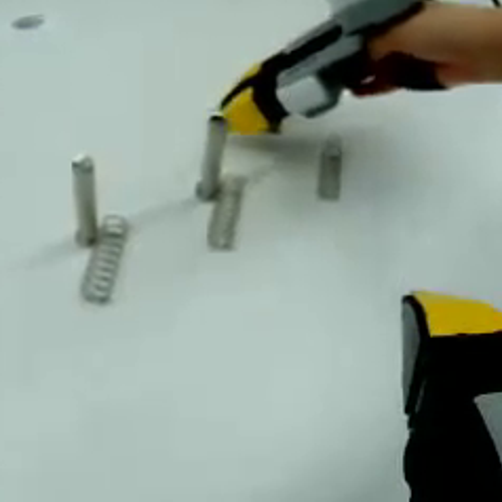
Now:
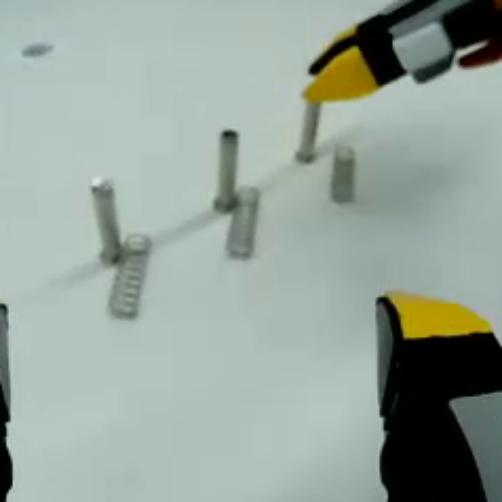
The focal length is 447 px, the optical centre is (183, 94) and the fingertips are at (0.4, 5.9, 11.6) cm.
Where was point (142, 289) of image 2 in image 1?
[117, 273]
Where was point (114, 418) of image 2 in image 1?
[84, 407]
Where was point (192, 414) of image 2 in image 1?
[166, 406]
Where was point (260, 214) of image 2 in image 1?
[244, 204]
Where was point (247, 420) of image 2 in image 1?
[224, 416]
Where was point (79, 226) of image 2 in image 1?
[59, 204]
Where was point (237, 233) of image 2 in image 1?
[218, 222]
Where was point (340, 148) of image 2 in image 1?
[328, 144]
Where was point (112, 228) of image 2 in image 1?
[90, 208]
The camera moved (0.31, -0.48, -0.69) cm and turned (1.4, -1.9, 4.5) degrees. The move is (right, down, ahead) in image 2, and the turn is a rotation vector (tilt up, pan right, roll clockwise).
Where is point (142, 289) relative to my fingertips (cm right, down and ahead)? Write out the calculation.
In image 1: (117, 273)
Lens distortion: too large to triangulate
Depth by eye ≈ 23.6 cm
Right of the camera ≈ -2.3 cm
Down from the camera ≈ 11.0 cm
Offset = (right, down, depth) − fingertips = (-2.3, 11.0, 23.6) − (0.4, 5.9, 11.6) = (-2.7, 5.1, 12.0) cm
Between the fingers? no
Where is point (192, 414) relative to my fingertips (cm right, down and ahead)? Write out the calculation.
In image 1: (166, 406)
Lens distortion: too large to triangulate
Depth by eye ≈ 16.8 cm
Right of the camera ≈ 0.5 cm
Down from the camera ≈ 14.8 cm
Offset = (right, down, depth) − fingertips = (0.5, 14.8, 16.8) − (0.4, 5.9, 11.6) = (0.1, 8.9, 5.2) cm
Between the fingers? no
